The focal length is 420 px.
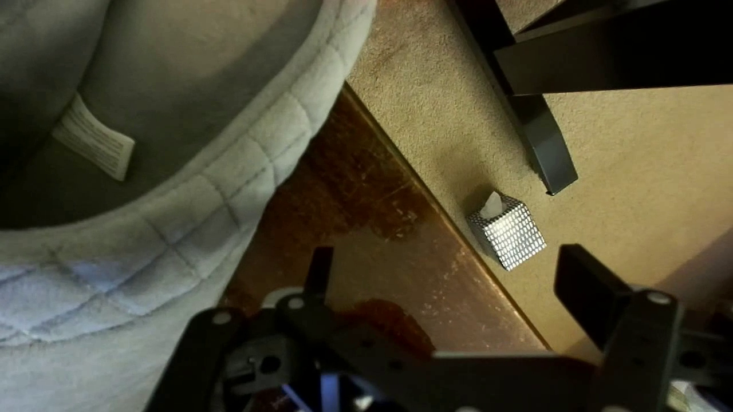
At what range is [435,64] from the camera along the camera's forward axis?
916 mm

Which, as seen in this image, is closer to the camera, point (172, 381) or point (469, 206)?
point (172, 381)

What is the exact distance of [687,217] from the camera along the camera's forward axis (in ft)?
3.684

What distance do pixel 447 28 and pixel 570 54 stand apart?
35.5cm

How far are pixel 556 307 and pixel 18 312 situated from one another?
47.18 inches

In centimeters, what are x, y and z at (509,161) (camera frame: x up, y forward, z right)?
(11.3, 100.2, 33.4)

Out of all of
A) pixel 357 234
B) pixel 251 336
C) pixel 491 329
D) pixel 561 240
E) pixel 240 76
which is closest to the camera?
pixel 251 336

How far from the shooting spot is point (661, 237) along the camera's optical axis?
112.4cm

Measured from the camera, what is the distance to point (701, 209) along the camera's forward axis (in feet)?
3.689

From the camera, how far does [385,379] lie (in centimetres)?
8.0

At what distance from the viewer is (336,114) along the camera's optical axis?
0.596 ft

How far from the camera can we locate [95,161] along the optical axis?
16.8 centimetres

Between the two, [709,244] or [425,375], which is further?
[709,244]

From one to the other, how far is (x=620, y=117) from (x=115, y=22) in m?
1.129

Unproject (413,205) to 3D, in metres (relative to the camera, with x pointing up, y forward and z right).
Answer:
(0.001, 0.198, 0.020)

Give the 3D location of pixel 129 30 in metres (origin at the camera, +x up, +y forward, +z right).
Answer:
(0.067, 0.157, -0.090)

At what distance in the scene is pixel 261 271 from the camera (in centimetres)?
19.8

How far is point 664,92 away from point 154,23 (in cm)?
119.8

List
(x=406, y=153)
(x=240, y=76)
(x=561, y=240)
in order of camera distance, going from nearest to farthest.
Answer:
(x=240, y=76) < (x=406, y=153) < (x=561, y=240)

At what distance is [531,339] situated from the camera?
0.224 m

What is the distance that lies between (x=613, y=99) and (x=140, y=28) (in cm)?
110.0

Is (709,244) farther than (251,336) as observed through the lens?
Yes

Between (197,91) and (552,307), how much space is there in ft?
3.765
